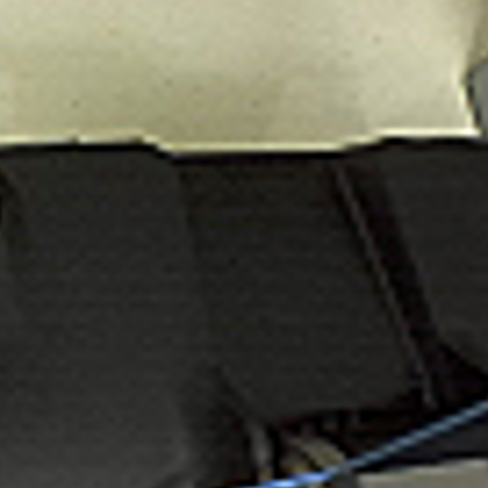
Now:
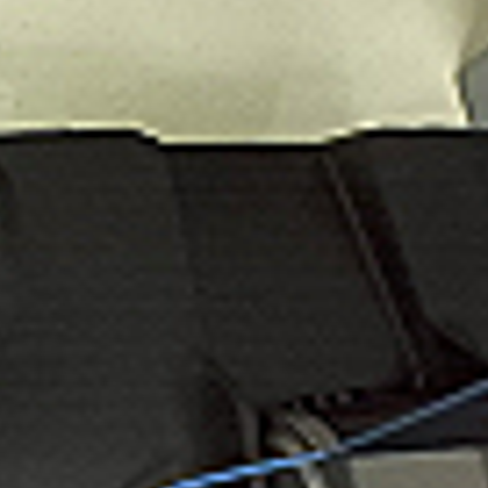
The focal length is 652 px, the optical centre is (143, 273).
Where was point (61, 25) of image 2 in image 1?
[65, 24]
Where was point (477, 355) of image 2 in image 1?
[484, 369]
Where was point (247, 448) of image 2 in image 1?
[258, 474]
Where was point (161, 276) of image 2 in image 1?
[170, 293]
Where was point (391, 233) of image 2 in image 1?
[401, 247]
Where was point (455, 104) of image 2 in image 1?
[462, 106]
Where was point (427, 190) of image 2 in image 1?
[437, 203]
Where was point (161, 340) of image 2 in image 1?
[170, 360]
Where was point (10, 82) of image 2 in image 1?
[14, 83]
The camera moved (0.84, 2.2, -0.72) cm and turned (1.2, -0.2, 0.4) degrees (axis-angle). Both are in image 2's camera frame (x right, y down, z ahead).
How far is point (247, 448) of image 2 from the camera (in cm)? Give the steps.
In image 1: (258, 474)
Lens distortion: small
With the camera's turn undone = (258, 474) rotated by (-1.2, 0.2, -0.4) degrees = (263, 488)
Parallax in y = 488 − 448 = 40 px
Pixels from centre = 488 − 273 = 215 px
Depth = (focal length × move down − pixels from centre × move ahead) ÷ parallax = (652 × 2.2 − 215 × (-0.72)) ÷ 40 = (1434.4 − (-154.8)) ÷ 40 = 1589.2 ÷ 40 = 39.7 cm
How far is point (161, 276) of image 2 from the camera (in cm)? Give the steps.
In image 1: (170, 293)
Lens distortion: small
With the camera's turn undone = (170, 293) rotated by (-1.2, 0.2, -0.4) degrees = (172, 306)
Parallax in y = 306 − 276 = 30 px
Pixels from centre = 306 − 273 = 33 px
Depth = (focal length × move down − pixels from centre × move ahead) ÷ parallax = (652 × 2.2 − 33 × (-0.72)) ÷ 30 = (1434.4 − (-23.76)) ÷ 30 = 1458.16 ÷ 30 = 48.6 cm
